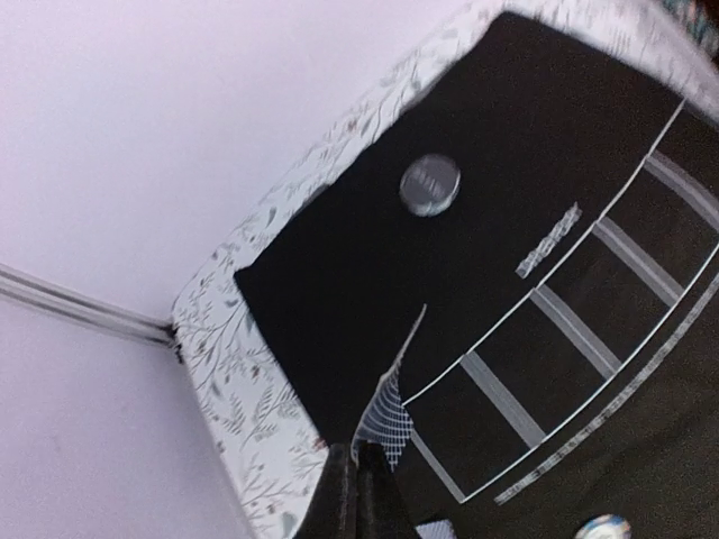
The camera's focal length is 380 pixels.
[INFO] estimated depth of the black mat near column 338, row 292: 15in
[INFO] estimated depth of the surface at column 299, row 51: 15in
[INFO] estimated depth of the surface at column 240, row 93: 15in
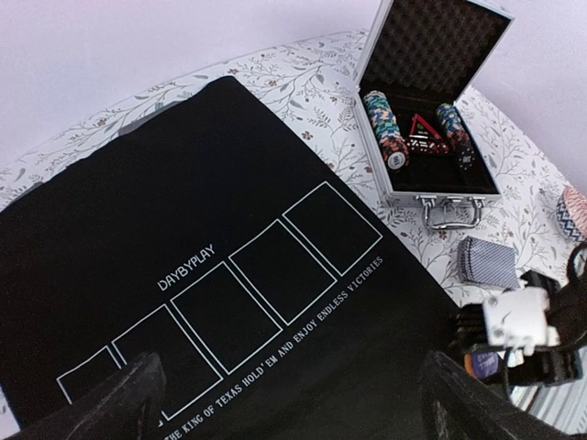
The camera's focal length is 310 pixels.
[INFO] estimated depth of the open case near column 431, row 64: 17in
[INFO] estimated depth of the surface at column 242, row 145: 16in
[INFO] estimated depth of the surface at column 322, row 142: 17in
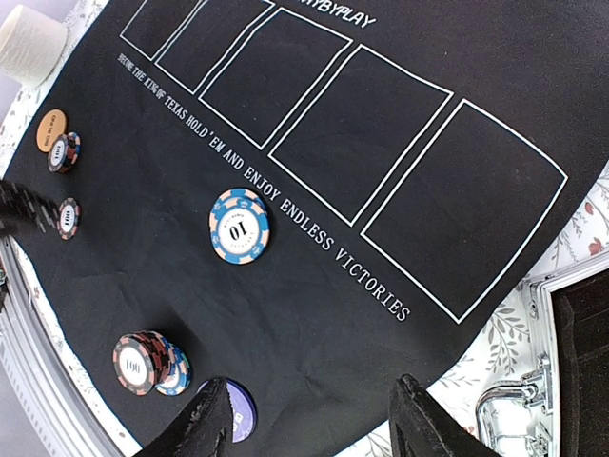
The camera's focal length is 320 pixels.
[INFO] estimated depth of the blue chip near column 240, row 224: 8in
[INFO] estimated depth of the metal handle near column 510, row 409: 6in
[INFO] estimated depth of the surface at column 525, row 331: 6in
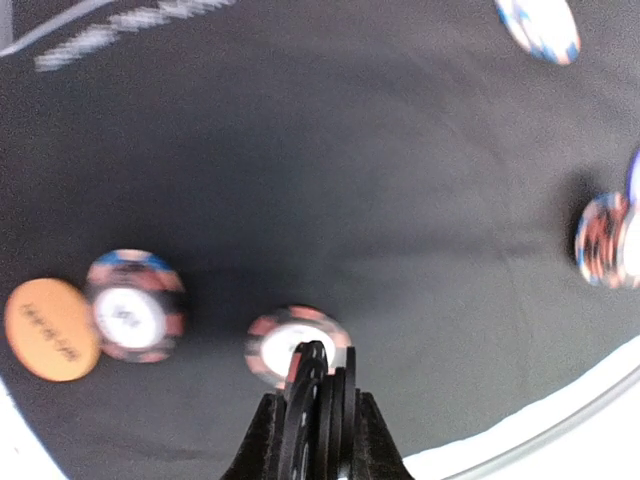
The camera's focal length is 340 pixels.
[INFO] estimated depth of the surface at column 199, row 200: 5in
[INFO] estimated depth of the orange disc near column 53, row 328: 5in
[INFO] estimated depth of the surface at column 471, row 358: 6in
